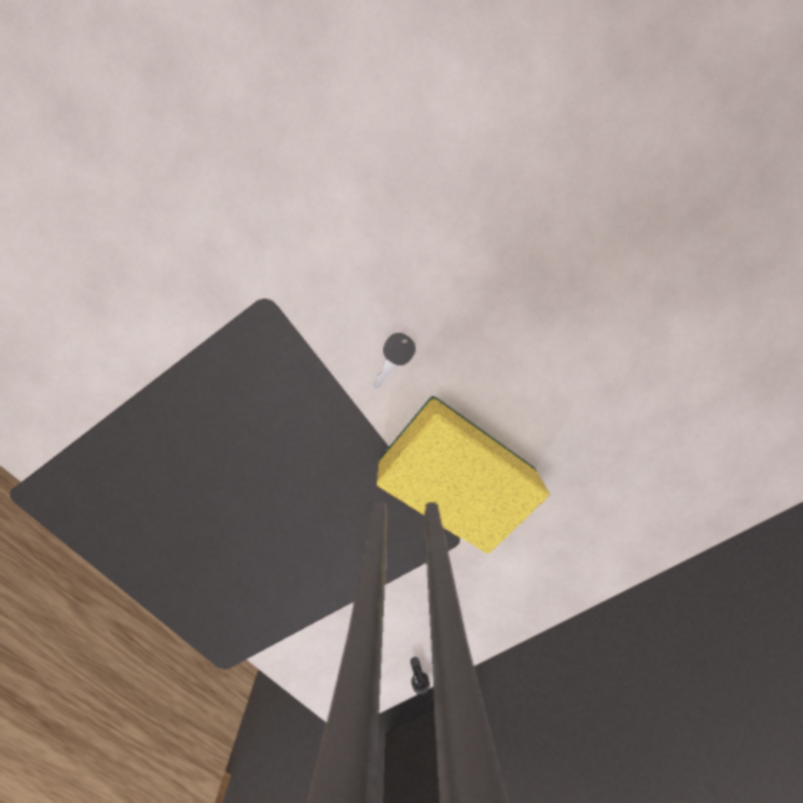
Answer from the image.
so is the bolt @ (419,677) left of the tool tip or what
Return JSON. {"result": false}
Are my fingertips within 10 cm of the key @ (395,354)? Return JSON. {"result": false}
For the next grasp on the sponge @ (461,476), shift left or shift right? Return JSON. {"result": "right"}
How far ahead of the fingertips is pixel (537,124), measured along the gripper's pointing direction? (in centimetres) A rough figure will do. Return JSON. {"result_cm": 19}
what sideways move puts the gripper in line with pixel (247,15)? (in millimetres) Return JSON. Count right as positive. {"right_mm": -89}
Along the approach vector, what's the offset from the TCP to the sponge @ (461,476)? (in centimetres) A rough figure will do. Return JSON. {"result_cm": 14}
